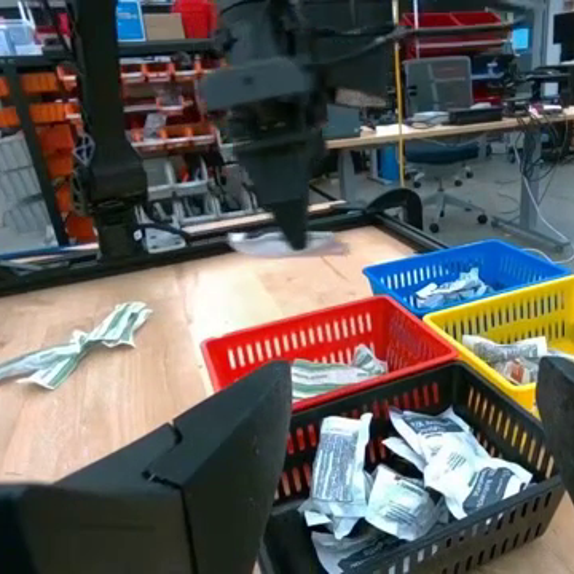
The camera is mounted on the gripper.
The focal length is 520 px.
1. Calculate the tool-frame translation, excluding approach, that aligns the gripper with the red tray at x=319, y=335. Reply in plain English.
The alignment correction needed for the red tray at x=319, y=335 in the tool frame is 4.4 cm to the left and 12.0 cm down.
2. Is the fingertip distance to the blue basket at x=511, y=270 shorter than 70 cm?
Yes.
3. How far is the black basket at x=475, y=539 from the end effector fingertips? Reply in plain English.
Measured at the fingertips, my distance to the black basket at x=475, y=539 is 16.8 cm.
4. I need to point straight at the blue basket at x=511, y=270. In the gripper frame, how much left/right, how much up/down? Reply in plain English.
The in-plane displacement from the gripper axis to the blue basket at x=511, y=270 amounts to 13.3 cm to the right and 10.1 cm down.
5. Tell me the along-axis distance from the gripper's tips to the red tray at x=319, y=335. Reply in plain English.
The red tray at x=319, y=335 lies ahead of the gripper tips, along the gripper axis, by 27.4 cm.
